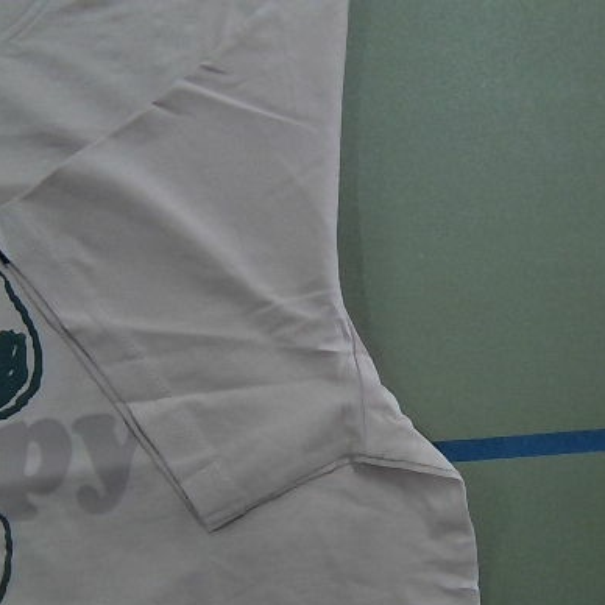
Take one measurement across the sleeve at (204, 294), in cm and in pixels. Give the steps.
Real size ≈ 19.2 cm
Opposite edges: (160, 98), (252, 506)
Size in pixels = √((252 - 160)² + (506 - 98)²) = 418 px
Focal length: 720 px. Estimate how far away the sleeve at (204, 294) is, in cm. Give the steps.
Depth = focal length × real size / size in pixels = 720 × 19.2 / 418 = 33.1 cm
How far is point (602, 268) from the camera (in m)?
0.328
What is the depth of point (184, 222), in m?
0.328
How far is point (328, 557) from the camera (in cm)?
32.0
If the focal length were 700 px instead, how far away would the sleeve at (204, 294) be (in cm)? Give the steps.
Depth = focal length × real size / size in pixels = 700 × 19.2 / 418 = 32.2 cm
